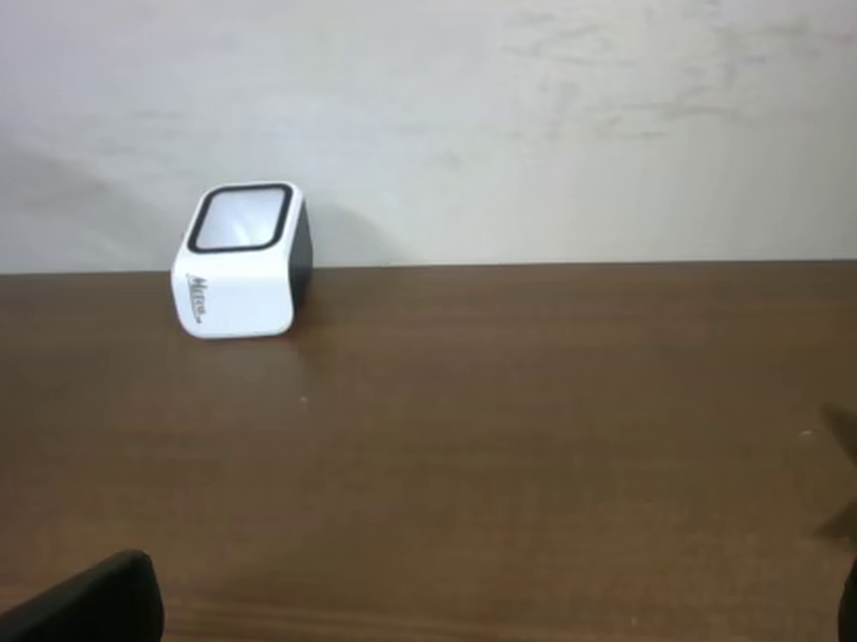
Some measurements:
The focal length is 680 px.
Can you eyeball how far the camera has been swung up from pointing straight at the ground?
63°
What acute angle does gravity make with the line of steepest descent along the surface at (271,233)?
73°
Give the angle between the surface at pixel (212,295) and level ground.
85°
